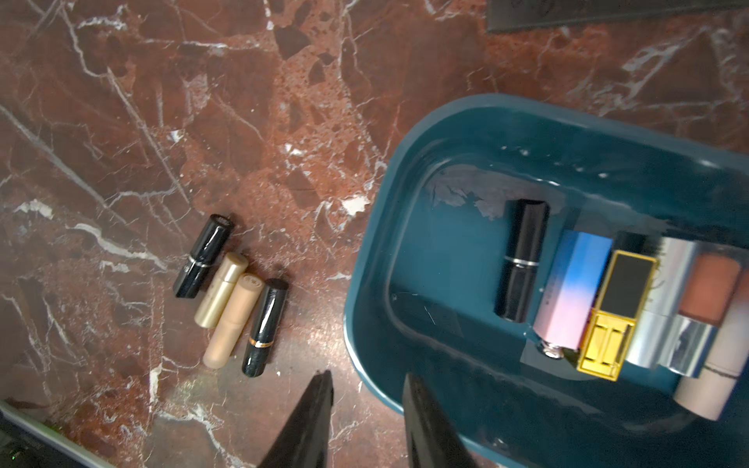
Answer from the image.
**Need to align with the storage box at (404, 162): what's my horizontal and vertical correction?
A. 19 millimeters to the right, 57 millimeters down B. 19 millimeters to the right, 57 millimeters up**
B

**Along the approach vector, what's the offset from the TCP to the storage box at (404, 162)?
A. 79 millimeters B. 131 millimeters**
A

